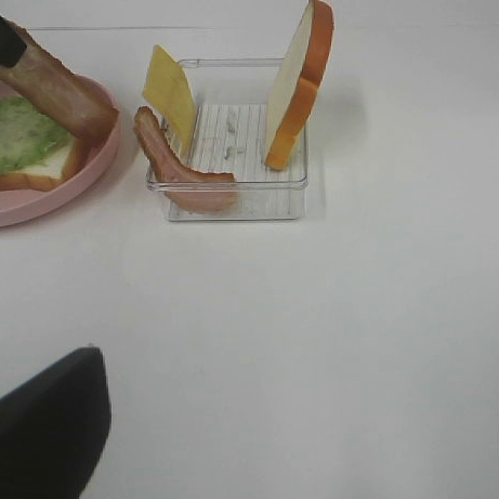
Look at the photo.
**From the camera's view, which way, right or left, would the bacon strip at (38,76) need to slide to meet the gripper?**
right

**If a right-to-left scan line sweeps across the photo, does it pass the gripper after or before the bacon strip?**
before

